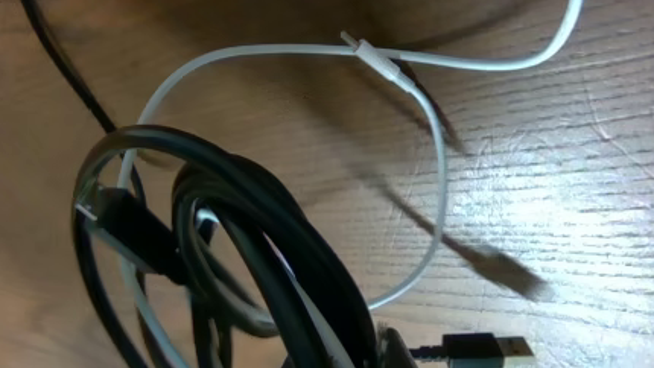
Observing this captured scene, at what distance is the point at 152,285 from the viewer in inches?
13.21

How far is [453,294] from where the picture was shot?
0.218 m

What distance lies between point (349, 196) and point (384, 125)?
40mm

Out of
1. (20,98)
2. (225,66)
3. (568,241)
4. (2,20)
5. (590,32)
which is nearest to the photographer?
(590,32)

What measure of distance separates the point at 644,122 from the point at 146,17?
197 millimetres

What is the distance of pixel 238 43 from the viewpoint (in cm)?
20.4

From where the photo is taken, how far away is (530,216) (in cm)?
18.3

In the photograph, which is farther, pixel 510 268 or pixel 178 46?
pixel 178 46

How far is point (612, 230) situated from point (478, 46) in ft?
0.263

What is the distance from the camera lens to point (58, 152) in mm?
306

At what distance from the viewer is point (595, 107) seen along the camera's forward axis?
0.505 ft

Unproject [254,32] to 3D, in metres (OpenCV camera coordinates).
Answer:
(-0.028, -0.060, 0.198)

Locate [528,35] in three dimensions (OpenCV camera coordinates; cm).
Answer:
(6.2, -4.6, 15.3)

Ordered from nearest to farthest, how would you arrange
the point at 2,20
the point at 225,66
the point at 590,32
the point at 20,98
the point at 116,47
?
the point at 590,32 → the point at 225,66 → the point at 116,47 → the point at 2,20 → the point at 20,98

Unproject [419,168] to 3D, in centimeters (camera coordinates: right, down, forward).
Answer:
(3.6, -0.6, 19.4)

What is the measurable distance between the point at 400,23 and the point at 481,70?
0.032m

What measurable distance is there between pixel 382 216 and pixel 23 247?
1.071 feet

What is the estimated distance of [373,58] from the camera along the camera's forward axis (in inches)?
7.07

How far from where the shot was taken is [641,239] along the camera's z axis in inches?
6.59

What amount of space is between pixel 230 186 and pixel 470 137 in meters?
0.107

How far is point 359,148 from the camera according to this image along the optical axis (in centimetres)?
20.2

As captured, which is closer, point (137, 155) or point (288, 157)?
point (288, 157)

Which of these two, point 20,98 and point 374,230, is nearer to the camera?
point 374,230
